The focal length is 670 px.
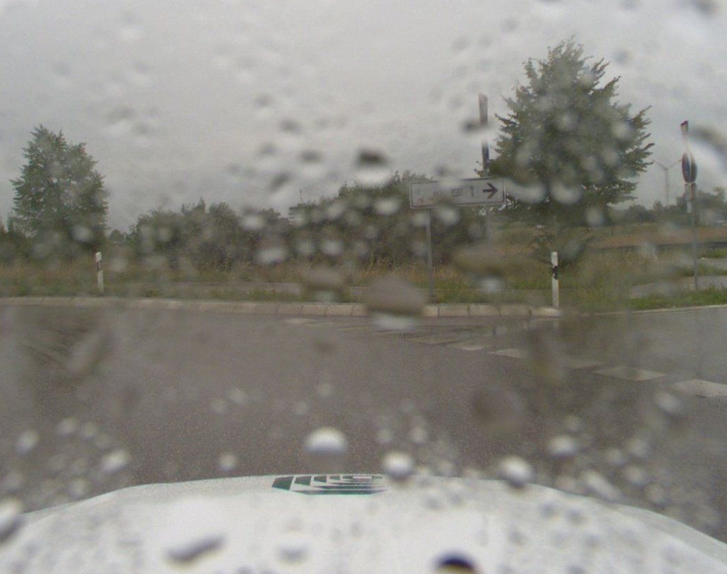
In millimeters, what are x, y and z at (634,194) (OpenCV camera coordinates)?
(6945, -2395, 17731)

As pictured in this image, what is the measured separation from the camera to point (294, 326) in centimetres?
1066

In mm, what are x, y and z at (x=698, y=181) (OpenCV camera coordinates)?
(6623, -2111, 13762)

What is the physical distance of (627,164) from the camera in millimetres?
18393

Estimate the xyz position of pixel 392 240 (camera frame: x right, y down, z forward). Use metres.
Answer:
(0.90, -1.51, 21.64)

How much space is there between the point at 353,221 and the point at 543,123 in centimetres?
901

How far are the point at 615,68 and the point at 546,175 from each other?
333 centimetres

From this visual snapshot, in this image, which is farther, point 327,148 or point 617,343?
point 327,148

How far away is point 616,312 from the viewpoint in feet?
38.1

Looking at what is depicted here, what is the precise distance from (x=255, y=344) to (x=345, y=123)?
5.26 m

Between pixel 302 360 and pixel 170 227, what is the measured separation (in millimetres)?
19373

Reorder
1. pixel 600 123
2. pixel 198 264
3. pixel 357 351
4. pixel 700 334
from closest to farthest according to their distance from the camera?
pixel 357 351 → pixel 700 334 → pixel 600 123 → pixel 198 264

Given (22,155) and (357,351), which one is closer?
(357,351)

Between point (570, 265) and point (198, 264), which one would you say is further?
point (198, 264)

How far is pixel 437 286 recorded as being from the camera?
16685 millimetres

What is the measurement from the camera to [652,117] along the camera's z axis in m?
17.9

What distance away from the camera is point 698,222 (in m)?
14.2

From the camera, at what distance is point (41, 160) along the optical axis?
1018 inches

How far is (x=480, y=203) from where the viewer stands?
12.6m

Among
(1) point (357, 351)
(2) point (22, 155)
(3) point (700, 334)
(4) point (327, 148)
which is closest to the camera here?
(1) point (357, 351)

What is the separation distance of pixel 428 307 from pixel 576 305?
2.85m

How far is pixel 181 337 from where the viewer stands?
9.97 m

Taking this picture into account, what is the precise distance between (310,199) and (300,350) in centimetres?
1722
